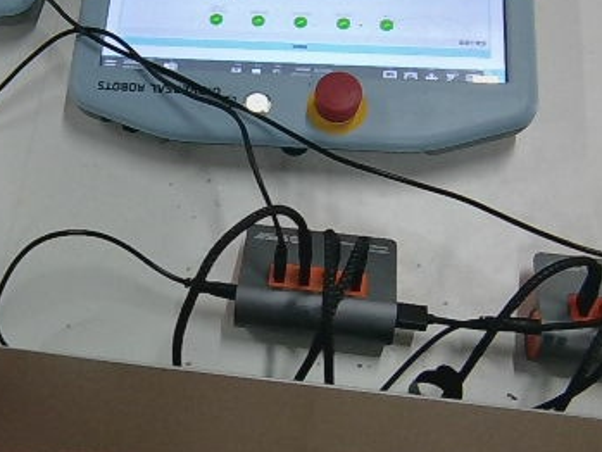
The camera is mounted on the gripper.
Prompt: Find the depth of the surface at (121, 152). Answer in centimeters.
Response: 53.6

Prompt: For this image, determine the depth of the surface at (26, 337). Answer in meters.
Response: 0.484

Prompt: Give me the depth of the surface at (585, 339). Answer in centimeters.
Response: 46.1

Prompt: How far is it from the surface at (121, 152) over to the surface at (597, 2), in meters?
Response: 0.350

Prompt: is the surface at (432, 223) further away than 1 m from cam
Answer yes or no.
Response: no

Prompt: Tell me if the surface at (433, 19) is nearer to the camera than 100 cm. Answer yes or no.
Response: yes

